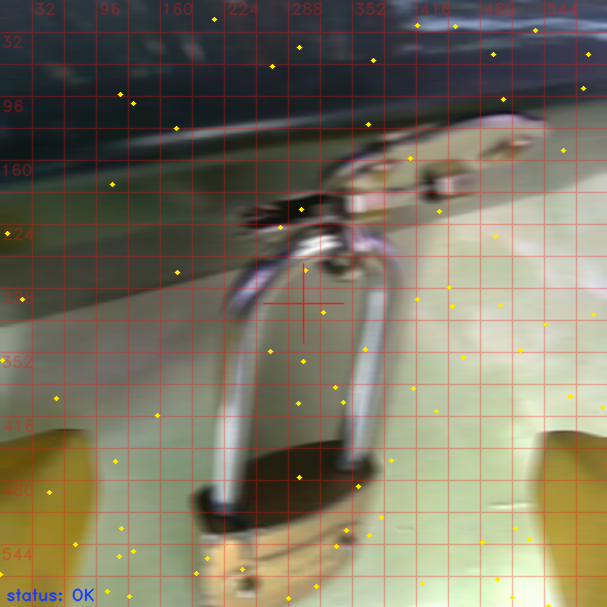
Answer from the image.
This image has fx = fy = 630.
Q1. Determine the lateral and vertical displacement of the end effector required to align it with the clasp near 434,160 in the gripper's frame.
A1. 1.0 cm to the right / 5.1 cm up

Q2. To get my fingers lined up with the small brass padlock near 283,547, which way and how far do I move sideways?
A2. 0.4 cm to the left

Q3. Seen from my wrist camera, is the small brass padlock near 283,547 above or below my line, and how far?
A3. 1.7 cm down

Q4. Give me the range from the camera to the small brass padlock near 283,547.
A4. 9.6 cm

